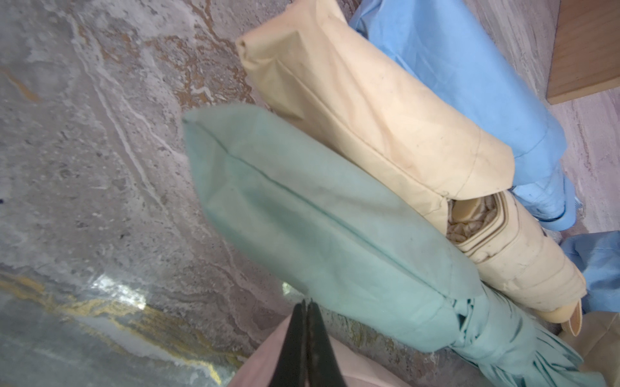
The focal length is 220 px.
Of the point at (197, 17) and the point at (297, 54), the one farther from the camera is the point at (197, 17).
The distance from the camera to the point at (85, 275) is 4 in.
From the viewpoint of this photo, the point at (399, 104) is 4 in away.
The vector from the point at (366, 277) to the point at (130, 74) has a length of 6 in.
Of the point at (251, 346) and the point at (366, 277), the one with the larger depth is the point at (251, 346).
